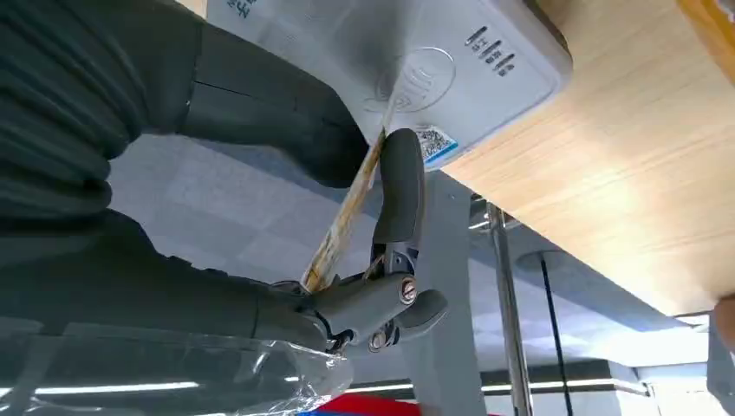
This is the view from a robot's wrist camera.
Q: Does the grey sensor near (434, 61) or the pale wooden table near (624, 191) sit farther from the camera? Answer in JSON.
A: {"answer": "pale wooden table"}
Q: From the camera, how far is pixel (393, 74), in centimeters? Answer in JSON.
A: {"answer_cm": 14.5}
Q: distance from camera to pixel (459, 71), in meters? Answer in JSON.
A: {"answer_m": 0.142}
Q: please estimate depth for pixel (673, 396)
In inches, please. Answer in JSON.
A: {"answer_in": 178.5}
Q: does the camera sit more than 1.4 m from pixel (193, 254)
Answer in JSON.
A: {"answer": true}
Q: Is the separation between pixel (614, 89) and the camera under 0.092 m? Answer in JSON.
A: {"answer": false}
